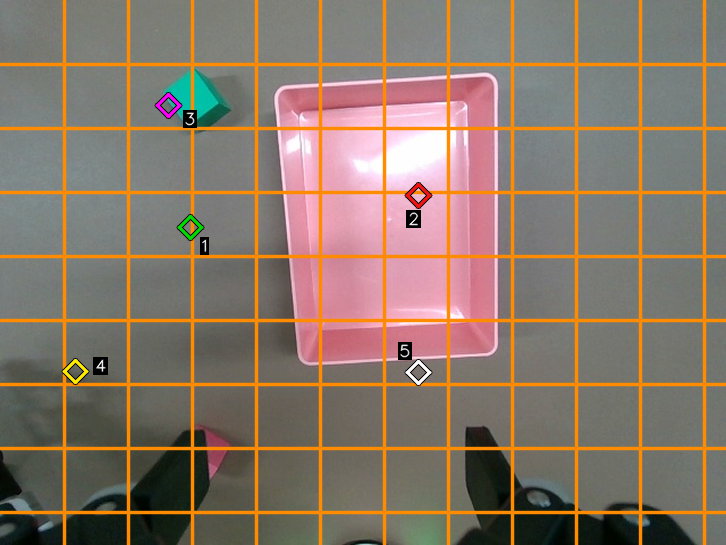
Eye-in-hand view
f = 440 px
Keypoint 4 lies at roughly 64.7 cm from the camera.
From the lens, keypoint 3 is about 56.7 cm away.
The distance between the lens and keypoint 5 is 64.2 cm.
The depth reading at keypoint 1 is 60.1 cm.
